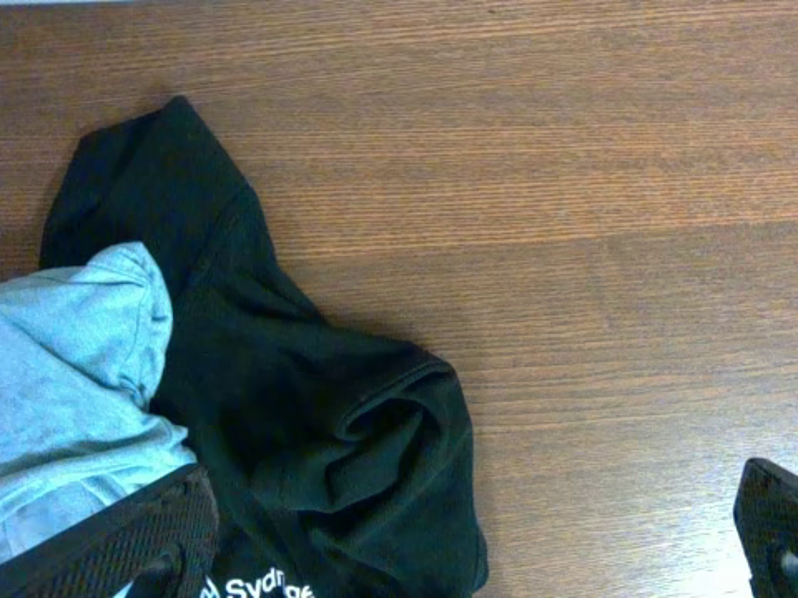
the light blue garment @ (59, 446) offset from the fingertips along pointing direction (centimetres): 11.2
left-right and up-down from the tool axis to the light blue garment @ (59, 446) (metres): left: 0.186 / down: 0.090
